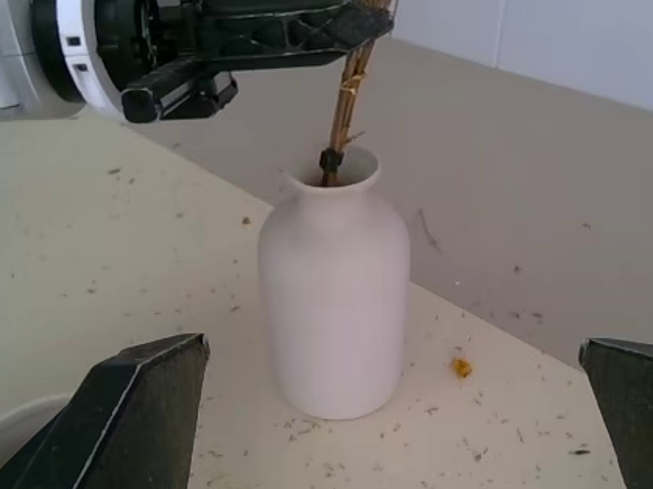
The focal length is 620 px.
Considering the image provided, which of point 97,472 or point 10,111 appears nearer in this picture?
point 97,472

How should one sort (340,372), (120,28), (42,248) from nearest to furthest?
(120,28) → (340,372) → (42,248)

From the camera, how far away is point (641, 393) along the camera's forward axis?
0.08 metres

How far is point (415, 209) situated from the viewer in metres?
0.52

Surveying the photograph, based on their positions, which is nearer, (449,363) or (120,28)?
(120,28)

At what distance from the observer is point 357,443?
327 mm

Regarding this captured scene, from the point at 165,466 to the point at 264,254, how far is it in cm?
22.2

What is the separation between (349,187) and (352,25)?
0.07 m

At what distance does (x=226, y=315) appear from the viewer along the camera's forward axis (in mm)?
412

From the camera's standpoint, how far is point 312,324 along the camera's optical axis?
0.30 m

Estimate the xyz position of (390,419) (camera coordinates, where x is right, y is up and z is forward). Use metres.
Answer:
(0.036, -0.099, 0.339)

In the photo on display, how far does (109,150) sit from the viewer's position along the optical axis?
61.8 centimetres

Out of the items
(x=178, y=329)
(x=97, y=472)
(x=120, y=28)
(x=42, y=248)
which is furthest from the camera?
(x=42, y=248)

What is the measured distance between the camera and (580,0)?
67.9 centimetres

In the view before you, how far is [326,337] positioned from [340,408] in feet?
0.17

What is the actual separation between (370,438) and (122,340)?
173mm

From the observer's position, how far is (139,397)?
0.241 ft

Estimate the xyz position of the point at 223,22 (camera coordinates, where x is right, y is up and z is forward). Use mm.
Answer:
(-38, 83, 240)

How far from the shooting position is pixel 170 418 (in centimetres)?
8.4

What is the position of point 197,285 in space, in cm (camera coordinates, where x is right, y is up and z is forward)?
(-9.0, -3.0, 43.9)

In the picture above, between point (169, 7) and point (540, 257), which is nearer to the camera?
point (169, 7)

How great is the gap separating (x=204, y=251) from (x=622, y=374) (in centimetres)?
40.7

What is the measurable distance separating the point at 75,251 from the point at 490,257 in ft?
1.03
